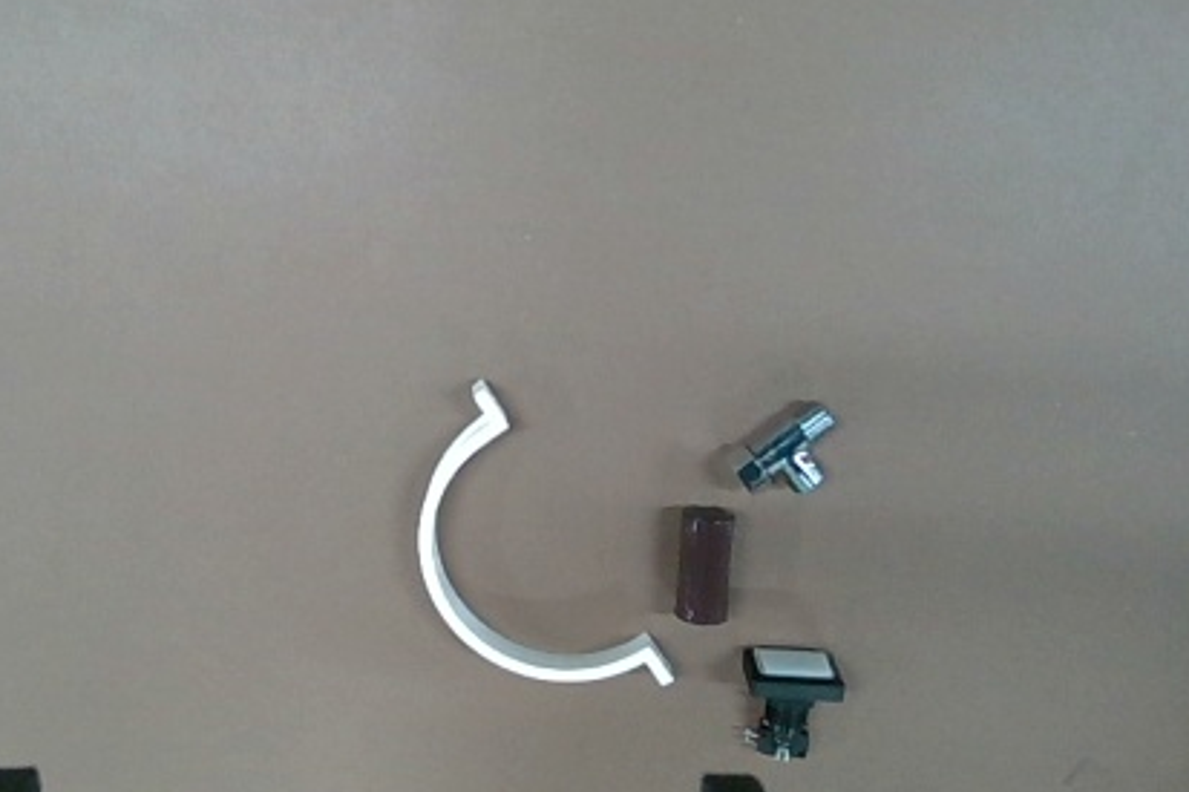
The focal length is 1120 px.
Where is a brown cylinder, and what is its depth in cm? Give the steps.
Pixel: (703, 577)
Opposite edges: (701, 624), (709, 509)
Size in the image = √((709 - 701)² + (624 - 509)²) = 115 px
Physical size ≈ 6.4 cm
Distance from the camera = focal length · physical size / size in the image = 1120 · 6.4 / 115 = 62.3 cm
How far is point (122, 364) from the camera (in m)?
0.640
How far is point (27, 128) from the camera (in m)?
0.618
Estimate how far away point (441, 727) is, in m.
0.667
